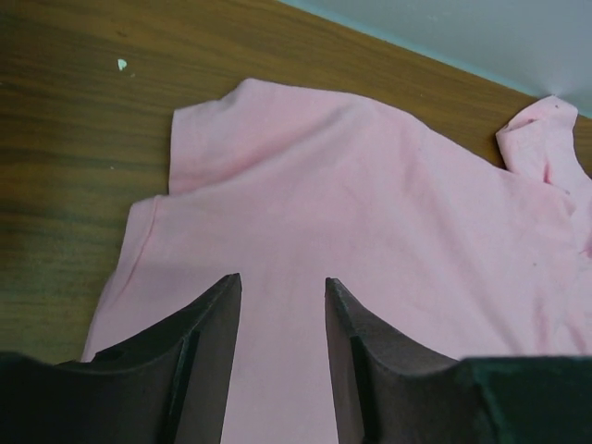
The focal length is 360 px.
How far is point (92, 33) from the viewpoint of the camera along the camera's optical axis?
214 millimetres

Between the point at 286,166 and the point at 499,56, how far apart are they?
0.229 metres

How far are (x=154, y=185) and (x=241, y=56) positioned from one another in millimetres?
109

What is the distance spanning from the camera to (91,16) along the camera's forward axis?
214mm

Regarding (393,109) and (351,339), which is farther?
(393,109)

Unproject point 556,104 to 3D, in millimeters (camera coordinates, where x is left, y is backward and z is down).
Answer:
(-271, -379, -129)

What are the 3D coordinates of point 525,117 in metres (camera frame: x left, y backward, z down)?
(-0.230, -0.367, -0.110)

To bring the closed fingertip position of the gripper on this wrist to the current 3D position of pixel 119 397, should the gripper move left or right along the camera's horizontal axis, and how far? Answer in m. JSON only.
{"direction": "left", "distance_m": 0.016}

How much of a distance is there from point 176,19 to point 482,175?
0.287 m

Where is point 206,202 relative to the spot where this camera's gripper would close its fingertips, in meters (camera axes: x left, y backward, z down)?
(0.054, -0.087, -0.039)

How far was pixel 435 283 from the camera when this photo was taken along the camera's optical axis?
1.009ft

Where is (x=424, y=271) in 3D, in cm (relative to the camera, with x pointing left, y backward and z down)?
(-10.3, -30.4, 3.9)

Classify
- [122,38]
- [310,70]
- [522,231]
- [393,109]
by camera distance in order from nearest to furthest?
1. [122,38]
2. [310,70]
3. [393,109]
4. [522,231]

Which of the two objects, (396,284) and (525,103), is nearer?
(396,284)

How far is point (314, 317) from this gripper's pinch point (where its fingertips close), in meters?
0.122

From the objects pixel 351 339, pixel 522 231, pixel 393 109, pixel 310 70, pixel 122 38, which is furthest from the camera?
pixel 522 231

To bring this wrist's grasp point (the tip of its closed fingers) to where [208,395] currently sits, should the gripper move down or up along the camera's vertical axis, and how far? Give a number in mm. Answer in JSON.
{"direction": "down", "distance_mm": 21}

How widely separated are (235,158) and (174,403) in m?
0.193

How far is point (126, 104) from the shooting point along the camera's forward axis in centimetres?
21.9

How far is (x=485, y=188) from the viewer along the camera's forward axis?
339mm

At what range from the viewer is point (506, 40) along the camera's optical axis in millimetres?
299

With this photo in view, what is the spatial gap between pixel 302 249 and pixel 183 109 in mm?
123

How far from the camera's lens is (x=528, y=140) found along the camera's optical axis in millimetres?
360

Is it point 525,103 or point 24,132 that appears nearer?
point 24,132

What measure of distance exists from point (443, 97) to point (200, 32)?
21.6 cm

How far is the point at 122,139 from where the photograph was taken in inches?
8.55

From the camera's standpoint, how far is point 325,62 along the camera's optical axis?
0.278 metres
